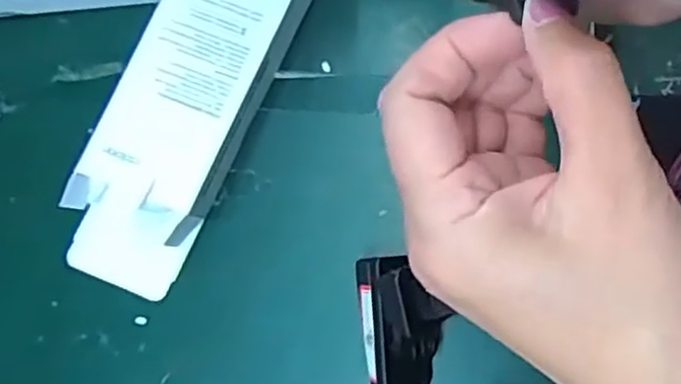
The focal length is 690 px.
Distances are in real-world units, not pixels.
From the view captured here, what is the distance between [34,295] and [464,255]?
0.325 m

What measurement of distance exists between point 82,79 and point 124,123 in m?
0.071

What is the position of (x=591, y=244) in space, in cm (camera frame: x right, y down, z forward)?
(6.5, 1.4, 17.1)

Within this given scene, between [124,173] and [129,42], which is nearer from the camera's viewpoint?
[124,173]

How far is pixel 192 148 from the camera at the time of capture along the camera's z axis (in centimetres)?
39.1

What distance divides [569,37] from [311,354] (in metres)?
0.272

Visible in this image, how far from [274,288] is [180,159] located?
8.9 centimetres

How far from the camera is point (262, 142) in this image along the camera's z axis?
0.423 m

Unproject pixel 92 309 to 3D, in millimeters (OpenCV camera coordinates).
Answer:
(-131, 63, 427)

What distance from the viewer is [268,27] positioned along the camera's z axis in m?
0.393

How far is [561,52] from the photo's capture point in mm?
175

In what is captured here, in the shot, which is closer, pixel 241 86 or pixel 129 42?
pixel 241 86

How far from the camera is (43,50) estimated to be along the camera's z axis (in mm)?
458

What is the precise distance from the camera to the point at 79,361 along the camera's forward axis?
42.4cm

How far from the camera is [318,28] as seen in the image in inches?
16.79

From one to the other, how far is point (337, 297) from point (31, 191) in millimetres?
188

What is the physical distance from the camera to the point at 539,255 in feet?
0.570

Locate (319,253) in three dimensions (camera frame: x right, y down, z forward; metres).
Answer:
(-0.009, 0.034, 0.412)

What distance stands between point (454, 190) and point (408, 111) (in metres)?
0.027

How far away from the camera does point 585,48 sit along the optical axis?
0.569 ft
